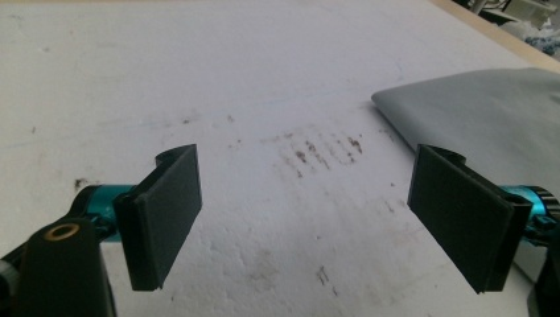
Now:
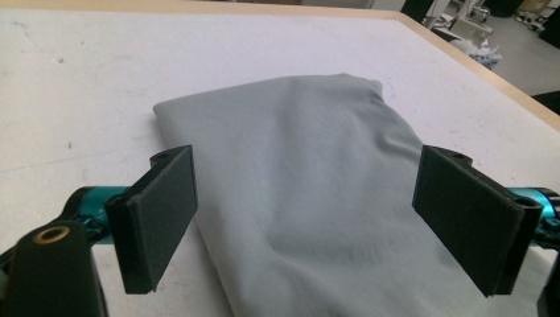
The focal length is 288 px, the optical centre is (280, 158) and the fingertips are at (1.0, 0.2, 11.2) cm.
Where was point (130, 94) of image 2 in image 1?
[105, 80]
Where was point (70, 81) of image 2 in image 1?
[50, 68]
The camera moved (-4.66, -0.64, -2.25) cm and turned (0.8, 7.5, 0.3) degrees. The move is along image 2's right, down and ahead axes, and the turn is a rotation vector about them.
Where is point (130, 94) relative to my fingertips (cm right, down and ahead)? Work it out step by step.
Match in image 1: (105, 80)
Lens distortion: small
Corrected for the turn = (105, 80) rotated by (-0.8, -7.5, -0.3) degrees = (49, 78)
Disparity in x = 49 - 130 = -81 px
Pixels from centre = 49 - 280 = -231 px
Depth = (focal length × move right - pixels from centre × move ahead) / disparity = (288 × (-4.66) - (-231) × (-2.25)) / (-81) = (-1342.08 - 519.75) / (-81) = -1861.83 / (-81) = 23.0 cm
Right of the camera ≈ -12.1 cm
Down from the camera ≈ -5.2 cm
From the fingertips = (right, down, depth) - fingertips = (-12.1, -5.2, 23.0) - (1.0, 0.2, 11.2) = (-13.1, -5.4, 11.8) cm
Between the fingers? no
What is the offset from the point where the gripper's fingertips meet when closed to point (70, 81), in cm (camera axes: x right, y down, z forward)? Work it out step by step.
Match in image 1: (50, 68)
Lens distortion: small
Corrected for the turn = (50, 68) rotated by (-0.8, -7.5, -0.3) degrees = (-19, 63)
Disparity in x = -19 - 70 = -89 px
Pixels from centre = -19 - 280 = -299 px
Depth = (focal length × move right - pixels from centre × move ahead) / disparity = (288 × (-4.66) - (-299) × (-2.25)) / (-89) = (-1342.08 - 672.75) / (-89) = -2014.83 / (-89) = 22.6 cm
Right of the camera ≈ -16.7 cm
Down from the camera ≈ -6.1 cm
From the fingertips = (right, down, depth) - fingertips = (-16.7, -6.1, 22.6) - (1.0, 0.2, 11.2) = (-17.7, -6.3, 11.4) cm
Between the fingers? no
